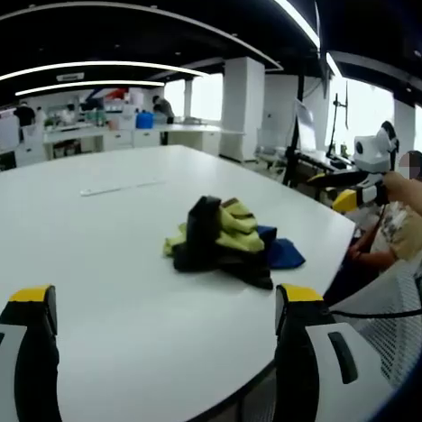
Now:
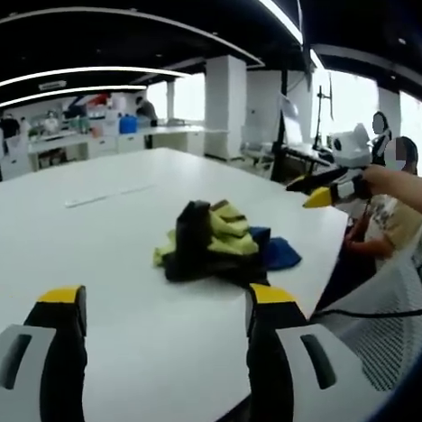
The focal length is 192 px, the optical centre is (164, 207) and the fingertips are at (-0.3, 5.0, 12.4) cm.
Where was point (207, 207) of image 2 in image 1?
[218, 203]
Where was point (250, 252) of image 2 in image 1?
[256, 250]
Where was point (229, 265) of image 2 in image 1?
[235, 260]
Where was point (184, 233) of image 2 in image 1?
[194, 226]
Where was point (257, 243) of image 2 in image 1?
[263, 241]
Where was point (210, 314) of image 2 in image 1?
[216, 306]
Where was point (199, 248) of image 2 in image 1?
[208, 241]
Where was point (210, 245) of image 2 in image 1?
[218, 239]
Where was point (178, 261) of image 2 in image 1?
[187, 253]
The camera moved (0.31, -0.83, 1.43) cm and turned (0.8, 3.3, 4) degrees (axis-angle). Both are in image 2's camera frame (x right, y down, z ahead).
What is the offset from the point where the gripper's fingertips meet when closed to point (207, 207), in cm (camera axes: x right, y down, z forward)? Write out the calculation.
Same point in image 1: (218, 203)
Lens distortion: small
Corrected for the turn = (218, 203) rotated by (-0.8, -3.3, -4) degrees = (206, 202)
Shift in y = 202 − 207 = -5 px, too small to triangulate
Depth by eye ≈ 29.1 cm
Right of the camera = (x − centre x) × depth ÷ focal length = (207 − 164) × 29.1 ÷ 192 = 6.5 cm
Down from the camera = (y − centre y) × depth ÷ focal length = (207 − 207) × 29.1 ÷ 192 = 0.0 cm
Offset = (right, down, depth) − fingertips = (6.5, 0.0, 29.1) − (-0.3, 5.0, 12.4) = (6.8, -5.0, 16.7) cm
If I closed now, would that point be between the fingertips? no
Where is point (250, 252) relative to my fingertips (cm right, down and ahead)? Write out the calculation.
Same point in image 1: (256, 250)
Lens distortion: too large to triangulate
Depth by eye ≈ 27.4 cm
Right of the camera ≈ 13.4 cm
Down from the camera ≈ 7.2 cm
Offset = (right, down, depth) − fingertips = (13.4, 7.2, 27.4) − (-0.3, 5.0, 12.4) = (13.7, 2.2, 15.0) cm
If I closed now, would that point be between the fingertips? no
